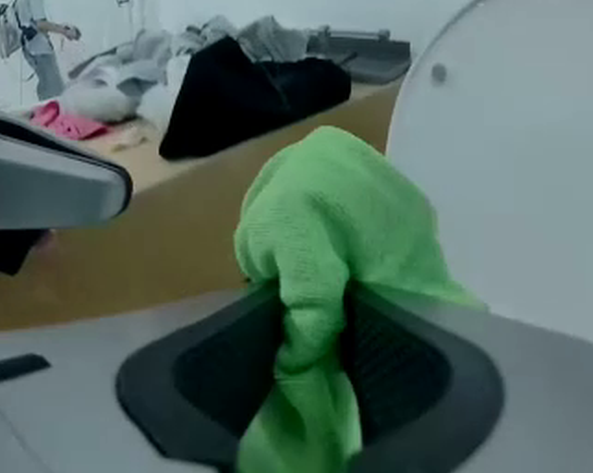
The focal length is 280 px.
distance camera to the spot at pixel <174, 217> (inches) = 11
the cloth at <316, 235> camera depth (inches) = 4
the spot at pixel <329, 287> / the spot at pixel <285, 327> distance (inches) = 1
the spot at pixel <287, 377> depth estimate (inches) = 5
